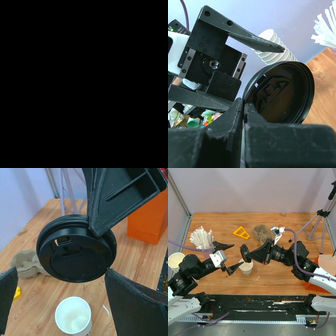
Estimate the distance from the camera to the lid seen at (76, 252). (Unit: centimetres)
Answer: 15.4cm.
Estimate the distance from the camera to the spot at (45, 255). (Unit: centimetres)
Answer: 15.4cm.
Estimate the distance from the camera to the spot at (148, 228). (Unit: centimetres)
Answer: 55.1cm.
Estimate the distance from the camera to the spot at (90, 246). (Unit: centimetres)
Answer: 14.6cm.
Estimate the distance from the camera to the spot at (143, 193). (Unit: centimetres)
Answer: 16.2cm.
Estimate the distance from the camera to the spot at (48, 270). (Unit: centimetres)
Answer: 17.5cm.
